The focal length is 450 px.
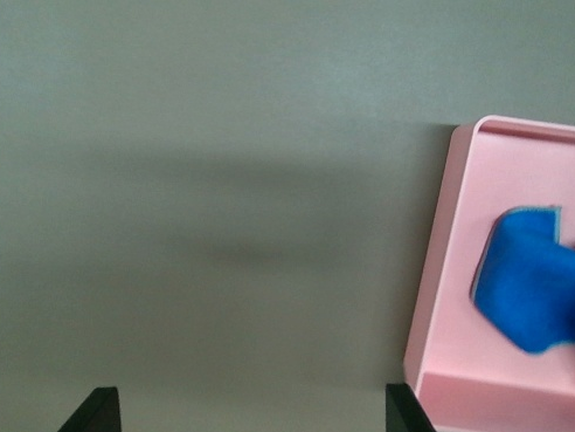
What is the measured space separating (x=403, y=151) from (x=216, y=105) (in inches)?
8.57

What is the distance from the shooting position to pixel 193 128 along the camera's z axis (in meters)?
0.52

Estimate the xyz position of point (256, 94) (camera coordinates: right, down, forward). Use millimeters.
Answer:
(-35, -136, 510)

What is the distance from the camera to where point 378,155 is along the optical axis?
515 mm

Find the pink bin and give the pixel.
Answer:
[457,260]

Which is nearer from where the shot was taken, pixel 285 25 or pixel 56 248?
pixel 285 25

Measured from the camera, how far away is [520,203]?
1.694ft

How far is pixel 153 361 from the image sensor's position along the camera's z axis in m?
0.59

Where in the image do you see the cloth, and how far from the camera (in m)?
(551,295), 0.492 m

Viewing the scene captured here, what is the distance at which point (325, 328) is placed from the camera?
1.844 ft

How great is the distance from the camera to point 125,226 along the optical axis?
0.55 meters

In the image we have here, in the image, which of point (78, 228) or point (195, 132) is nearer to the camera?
point (195, 132)

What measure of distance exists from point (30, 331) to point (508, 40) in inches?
26.78

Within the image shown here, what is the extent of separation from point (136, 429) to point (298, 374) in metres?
0.24

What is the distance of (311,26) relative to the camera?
1.614 feet

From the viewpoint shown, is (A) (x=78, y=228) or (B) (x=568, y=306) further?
(A) (x=78, y=228)

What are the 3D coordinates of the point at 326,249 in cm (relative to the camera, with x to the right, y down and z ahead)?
(4.7, 4.1, 54.2)

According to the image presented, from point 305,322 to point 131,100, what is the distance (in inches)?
13.26

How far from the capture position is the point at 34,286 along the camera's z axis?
1.905ft
